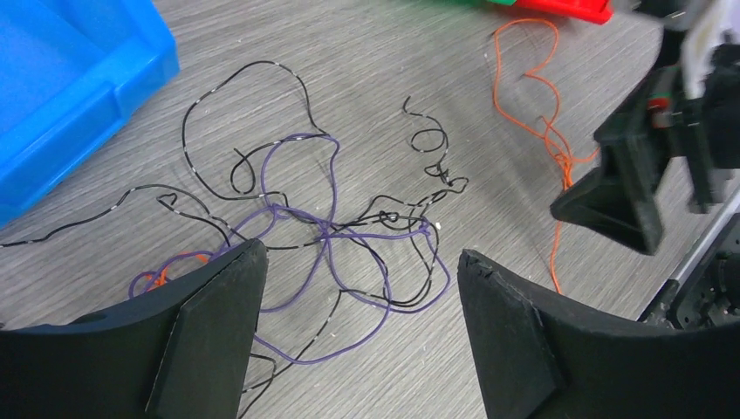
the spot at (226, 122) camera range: 0.249 m
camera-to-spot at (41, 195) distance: 0.185 m
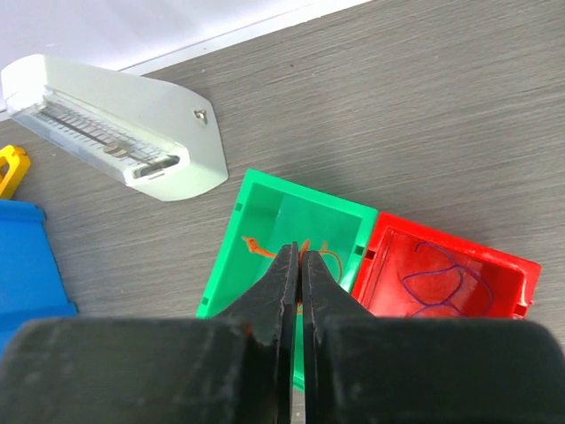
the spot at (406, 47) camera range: 0.380 m
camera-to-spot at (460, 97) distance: 0.357 m
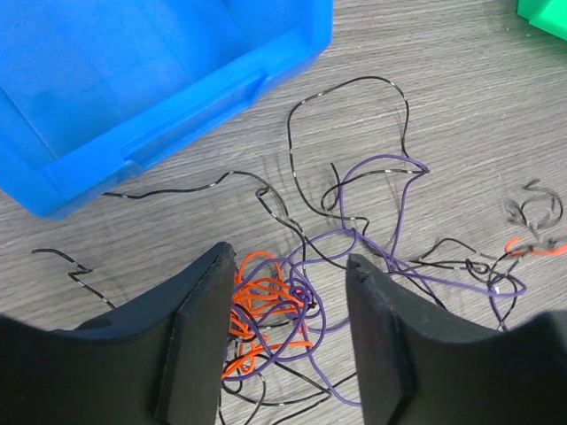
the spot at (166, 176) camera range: 0.215 m
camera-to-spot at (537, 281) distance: 0.281 m
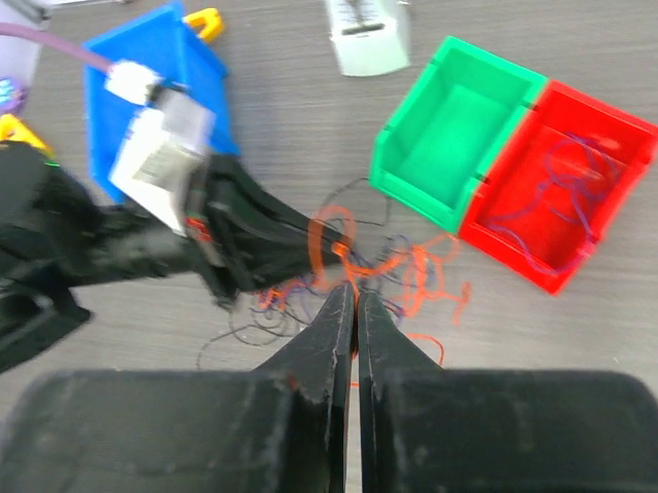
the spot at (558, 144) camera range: 0.484 m
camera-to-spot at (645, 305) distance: 0.427 m
